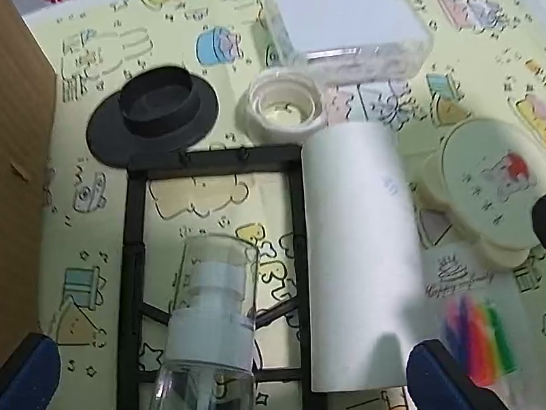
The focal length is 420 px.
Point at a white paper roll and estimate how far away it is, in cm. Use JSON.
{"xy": [368, 300], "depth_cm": 14.9}
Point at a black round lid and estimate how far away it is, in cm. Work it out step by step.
Location: (164, 109)
Edges: (86, 133), (215, 94)
Span in pixels = sqrt((215 - 86)^2 + (133 - 94)^2) = 135 px
Real span ≈ 7.5 cm
Depth = focal length * real span / span in pixels = 420 * 7.5 / 135 = 23.3 cm
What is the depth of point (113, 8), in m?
0.268
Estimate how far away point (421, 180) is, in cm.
19.6
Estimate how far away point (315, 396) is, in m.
0.160
